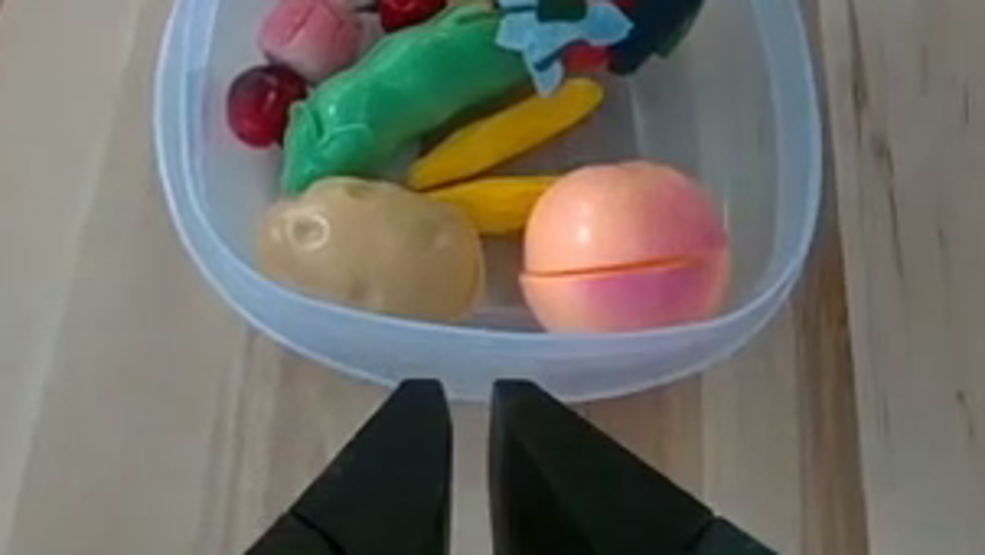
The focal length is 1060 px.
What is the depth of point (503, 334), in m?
0.275
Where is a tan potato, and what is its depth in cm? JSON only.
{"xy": [366, 243], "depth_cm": 27.2}
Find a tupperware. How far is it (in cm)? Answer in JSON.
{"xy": [748, 96], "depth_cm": 34.1}
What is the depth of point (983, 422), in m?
0.299
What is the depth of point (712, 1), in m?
0.356
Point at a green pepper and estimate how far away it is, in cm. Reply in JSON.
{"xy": [399, 96], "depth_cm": 29.3}
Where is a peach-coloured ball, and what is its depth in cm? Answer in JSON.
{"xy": [621, 243], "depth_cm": 27.0}
